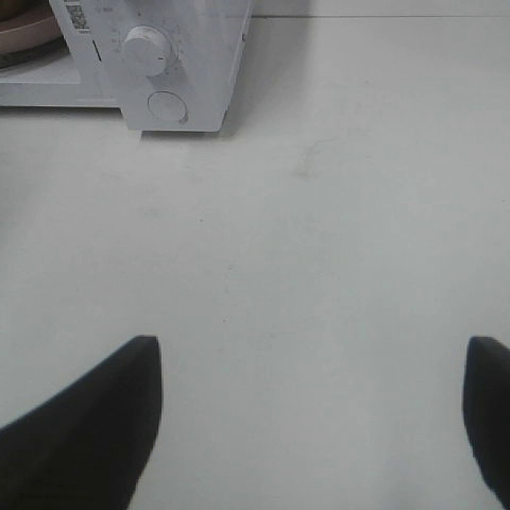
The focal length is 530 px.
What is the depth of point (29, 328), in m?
0.401
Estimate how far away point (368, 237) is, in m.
0.446
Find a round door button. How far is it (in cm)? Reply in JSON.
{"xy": [148, 52], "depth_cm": 43.6}
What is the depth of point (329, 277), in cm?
42.0
